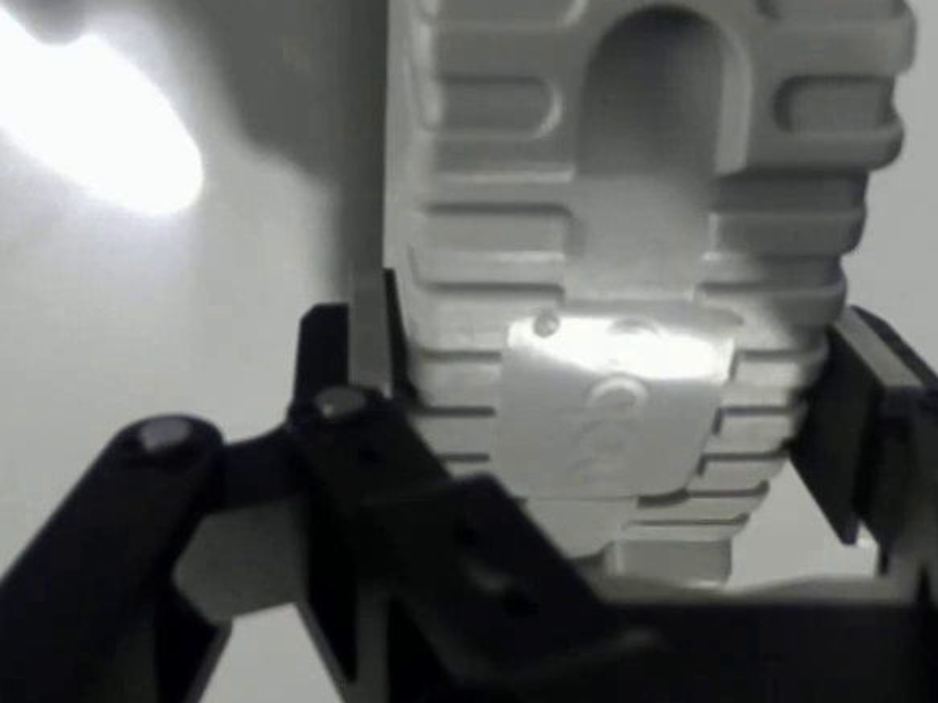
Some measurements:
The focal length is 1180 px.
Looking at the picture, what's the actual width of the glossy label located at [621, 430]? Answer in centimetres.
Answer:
About 2.9 centimetres
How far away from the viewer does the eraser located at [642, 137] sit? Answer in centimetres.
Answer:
About 13.6 centimetres
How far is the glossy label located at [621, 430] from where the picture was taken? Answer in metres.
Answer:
About 0.155 metres
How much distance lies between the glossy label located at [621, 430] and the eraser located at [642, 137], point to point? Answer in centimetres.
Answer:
About 4.2 centimetres
